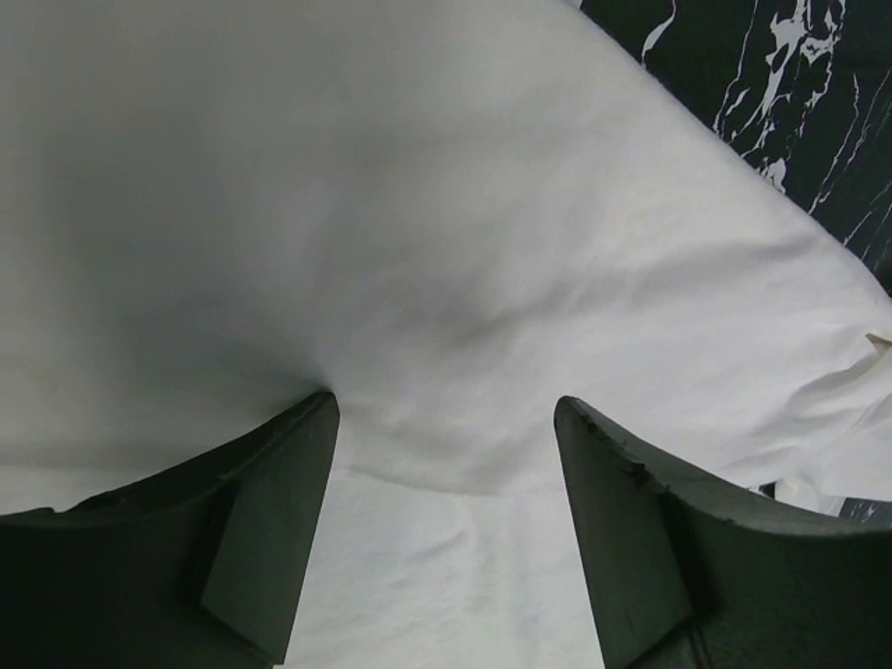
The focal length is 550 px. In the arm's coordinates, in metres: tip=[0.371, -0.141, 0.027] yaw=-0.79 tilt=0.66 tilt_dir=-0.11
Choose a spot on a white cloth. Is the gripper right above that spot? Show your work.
White cloth: pixel (438, 212)
Spot straight below the gripper: (409, 378)
Error right in the picture ≈ 0.010 m
Error up in the picture ≈ 0.050 m
Picture right, in the arm's axes = (cos(yaw), sin(yaw)) = (cos(-0.79), sin(-0.79)) = (0.704, -0.710)
Picture up, in the arm's axes = (-sin(yaw), cos(yaw)) = (0.710, 0.704)
Move = error right · picture right + error up · picture up = 0.010 · (0.704, -0.710) + 0.050 · (0.710, 0.704) = (0.043, 0.028) m
New position = tip + move = (0.371, -0.141) + (0.043, 0.028) = (0.414, -0.113) m
Length of the move = √(0.043² + 0.028²) = 0.051 m
Lined up (within 0.02 m)? 0.051 ≥ 0.02, so no
